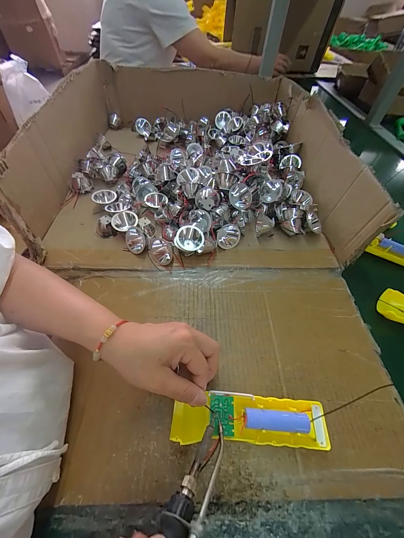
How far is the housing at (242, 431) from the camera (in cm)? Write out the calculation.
Edge pixels: (172, 417), (326, 423)
Real size ~ 15.9 cm
Size in the image = sqrt((326 - 172)**2 + (423 - 417)**2) = 154 px
Focal length ~ 220 px
Distance from the camera = focal length * real size / size in the image = 220 * 15.9 / 154 = 22.7 cm
